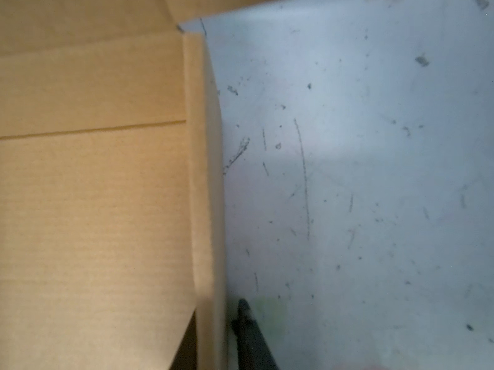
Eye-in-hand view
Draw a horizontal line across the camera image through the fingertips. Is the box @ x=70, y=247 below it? No.
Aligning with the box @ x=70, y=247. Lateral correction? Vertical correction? Left by 2.9 inches, then up by 0.7 inches.
